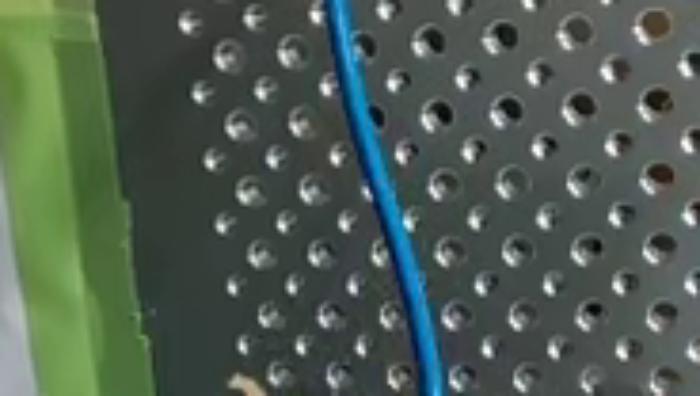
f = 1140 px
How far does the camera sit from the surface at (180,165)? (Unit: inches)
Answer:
13.9 inches
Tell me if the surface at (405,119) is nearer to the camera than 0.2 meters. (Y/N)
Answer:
N
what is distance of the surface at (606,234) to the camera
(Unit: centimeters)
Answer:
31.4 centimeters
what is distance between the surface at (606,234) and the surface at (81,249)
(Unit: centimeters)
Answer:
16.7 centimeters
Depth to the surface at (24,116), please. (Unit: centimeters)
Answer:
36.6 centimeters
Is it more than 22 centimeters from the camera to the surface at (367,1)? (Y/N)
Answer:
Y
